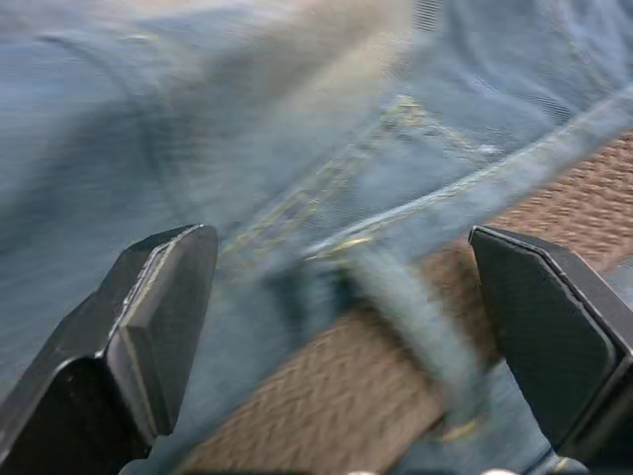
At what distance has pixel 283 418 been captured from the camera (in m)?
0.081

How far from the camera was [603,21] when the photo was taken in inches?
6.59

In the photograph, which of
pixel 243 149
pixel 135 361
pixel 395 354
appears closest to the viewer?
pixel 135 361

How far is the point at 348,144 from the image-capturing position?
0.437 ft

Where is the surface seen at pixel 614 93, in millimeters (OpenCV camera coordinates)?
(117, -55, 151)

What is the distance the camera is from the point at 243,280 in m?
0.111

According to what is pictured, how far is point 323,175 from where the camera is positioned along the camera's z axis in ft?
0.416

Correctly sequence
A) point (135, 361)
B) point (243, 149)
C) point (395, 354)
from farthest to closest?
point (243, 149), point (395, 354), point (135, 361)

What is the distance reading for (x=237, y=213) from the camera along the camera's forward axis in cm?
11.8

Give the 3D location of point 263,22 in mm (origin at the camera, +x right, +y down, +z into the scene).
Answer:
(-18, -71, 131)

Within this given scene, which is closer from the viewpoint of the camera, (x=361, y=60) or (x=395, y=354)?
(x=395, y=354)

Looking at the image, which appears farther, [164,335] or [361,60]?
[361,60]

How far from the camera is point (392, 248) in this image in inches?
4.05

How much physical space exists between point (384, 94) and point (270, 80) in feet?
0.140

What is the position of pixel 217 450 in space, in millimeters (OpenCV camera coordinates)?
(-20, 43, 77)

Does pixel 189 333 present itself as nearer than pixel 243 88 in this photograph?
Yes

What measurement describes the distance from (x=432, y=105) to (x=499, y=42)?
0.146ft

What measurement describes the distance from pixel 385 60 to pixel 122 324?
0.133 m

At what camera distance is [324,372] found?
0.285ft

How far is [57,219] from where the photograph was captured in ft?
0.305

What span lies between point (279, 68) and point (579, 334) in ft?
0.374

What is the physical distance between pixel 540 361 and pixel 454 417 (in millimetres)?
24

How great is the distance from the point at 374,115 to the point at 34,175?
0.339 feet
